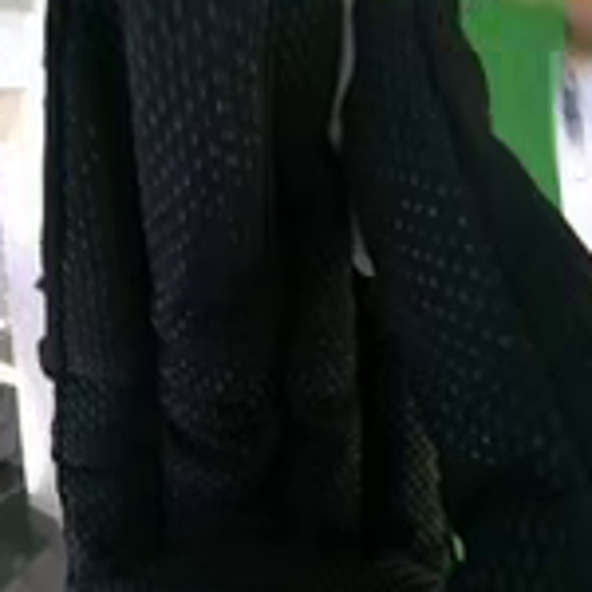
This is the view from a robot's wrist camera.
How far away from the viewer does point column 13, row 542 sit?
3.11 meters
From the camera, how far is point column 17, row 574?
3.02 meters
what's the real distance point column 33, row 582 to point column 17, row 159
1.69 meters
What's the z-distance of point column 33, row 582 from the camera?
3.02 meters
